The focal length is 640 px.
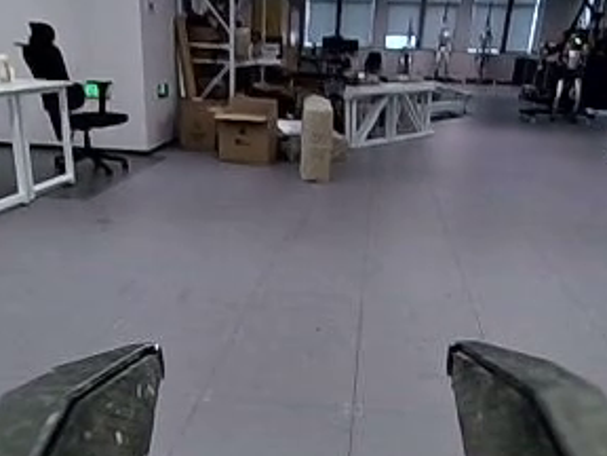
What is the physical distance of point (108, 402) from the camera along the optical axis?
0.080 meters

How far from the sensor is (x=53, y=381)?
77 millimetres

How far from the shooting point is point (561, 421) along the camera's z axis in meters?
0.066

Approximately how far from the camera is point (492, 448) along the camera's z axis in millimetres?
81

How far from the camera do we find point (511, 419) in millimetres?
75
